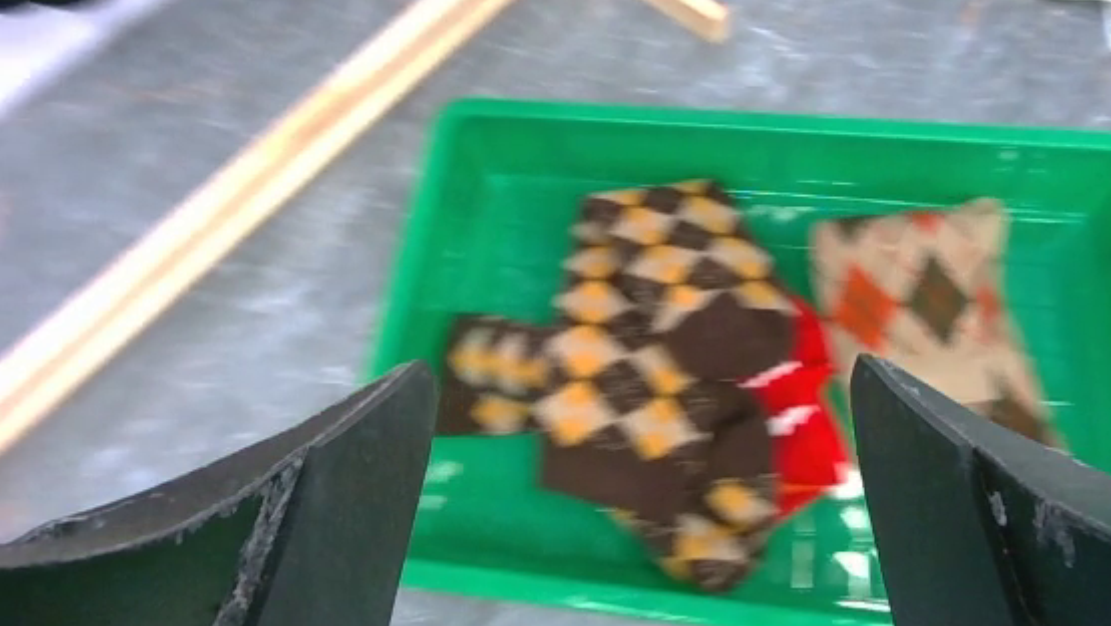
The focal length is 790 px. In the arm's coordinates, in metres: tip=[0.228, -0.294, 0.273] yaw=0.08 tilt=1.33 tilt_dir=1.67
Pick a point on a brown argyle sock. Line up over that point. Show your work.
Brown argyle sock: at (650, 380)
Where the gripper would land: (701, 539)
Error right in the image: about -0.018 m
Error up in the image: about 0.064 m
Image right, in the arm's axes = (cos(yaw), sin(yaw)) = (cos(0.08), sin(0.08)) = (0.997, 0.080)
Image up, in the arm's axes = (-sin(yaw), cos(yaw)) = (-0.080, 0.997)
Move = error right * image right + error up * image up = -0.018 * (0.997, 0.080) + 0.064 * (-0.080, 0.997) = (-0.023, 0.062) m
Goal = tip + move = (0.228, -0.294) + (-0.023, 0.062) = (0.205, -0.232) m
Distance to move = sqrt((-0.023)^2 + 0.062^2) = 0.066 m
Lined up to begin with (within 0.02 m)? 0.066 >= 0.02, so no
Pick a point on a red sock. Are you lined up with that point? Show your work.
Red sock: at (809, 400)
Where the gripper would land: (701, 539)
Error right in the image: about 0.053 m
Error up in the image: about 0.064 m
Image right, in the arm's axes = (cos(yaw), sin(yaw)) = (cos(0.08), sin(0.08)) = (0.997, 0.080)
Image up, in the arm's axes = (-sin(yaw), cos(yaw)) = (-0.080, 0.997)
Move = error right * image right + error up * image up = 0.053 * (0.997, 0.080) + 0.064 * (-0.080, 0.997) = (0.048, 0.068) m
Goal = tip + move = (0.228, -0.294) + (0.048, 0.068) = (0.276, -0.226) m
Distance to move = sqrt(0.048^2 + 0.068^2) = 0.083 m
Lined up (within 0.02 m)? 0.083 >= 0.02, so no
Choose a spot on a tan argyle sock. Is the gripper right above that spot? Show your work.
Tan argyle sock: at (931, 299)
Where the gripper would land: (701, 539)
Error right in the image: about 0.117 m
Error up in the image: about 0.112 m
Image right, in the arm's axes = (cos(yaw), sin(yaw)) = (cos(0.08), sin(0.08)) = (0.997, 0.080)
Image up, in the arm's axes = (-sin(yaw), cos(yaw)) = (-0.080, 0.997)
Move = error right * image right + error up * image up = 0.117 * (0.997, 0.080) + 0.112 * (-0.080, 0.997) = (0.108, 0.121) m
Goal = tip + move = (0.228, -0.294) + (0.108, 0.121) = (0.336, -0.173) m
Distance to move = sqrt(0.108^2 + 0.121^2) = 0.162 m
Lined up (within 0.02 m)? 0.162 >= 0.02, so no
